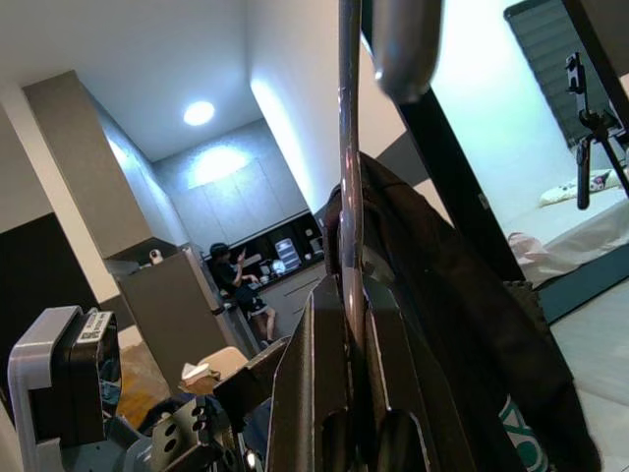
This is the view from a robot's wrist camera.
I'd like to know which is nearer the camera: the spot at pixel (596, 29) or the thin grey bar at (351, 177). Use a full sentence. In this photo, of the spot at pixel (596, 29) and the thin grey bar at (351, 177), the one closer to the camera is the thin grey bar at (351, 177).
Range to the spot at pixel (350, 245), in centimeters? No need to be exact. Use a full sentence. From the viewpoint of this photo, the spot at pixel (350, 245) is 9 centimeters away.
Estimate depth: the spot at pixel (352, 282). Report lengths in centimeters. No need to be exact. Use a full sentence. The camera sees the spot at pixel (352, 282) at a depth of 9 centimeters.
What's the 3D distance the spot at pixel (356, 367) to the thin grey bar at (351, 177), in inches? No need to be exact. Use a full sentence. Measured point to point, the spot at pixel (356, 367) and the thin grey bar at (351, 177) are 2 inches apart.
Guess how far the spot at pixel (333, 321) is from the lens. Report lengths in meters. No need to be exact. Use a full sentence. The spot at pixel (333, 321) is at a depth of 0.08 meters.
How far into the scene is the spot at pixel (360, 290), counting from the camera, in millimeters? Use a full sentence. From where the picture was taken, the spot at pixel (360, 290) is about 87 millimeters away.
